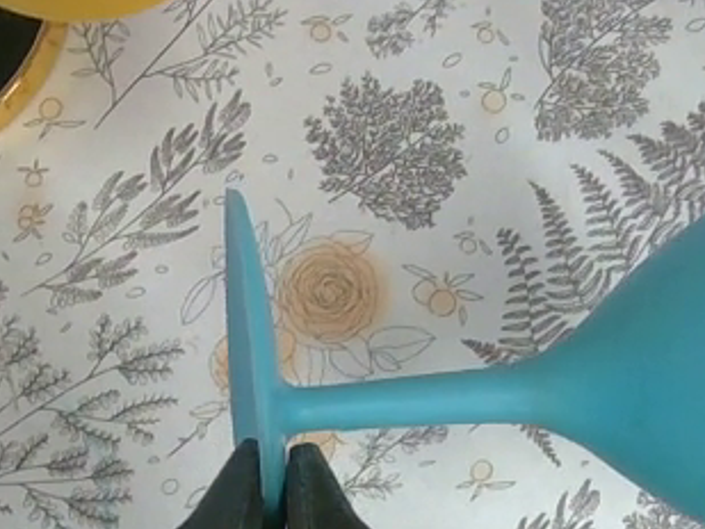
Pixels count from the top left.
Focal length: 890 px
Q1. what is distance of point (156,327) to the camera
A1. Approx. 33.2 cm

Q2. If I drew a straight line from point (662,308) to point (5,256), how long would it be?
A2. Approx. 25.5 cm

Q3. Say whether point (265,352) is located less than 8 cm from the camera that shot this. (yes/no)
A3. No

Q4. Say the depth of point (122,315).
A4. Approx. 33.0 cm

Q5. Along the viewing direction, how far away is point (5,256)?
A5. Approx. 32.7 cm

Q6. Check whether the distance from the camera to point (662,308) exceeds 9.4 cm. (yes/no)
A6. Yes

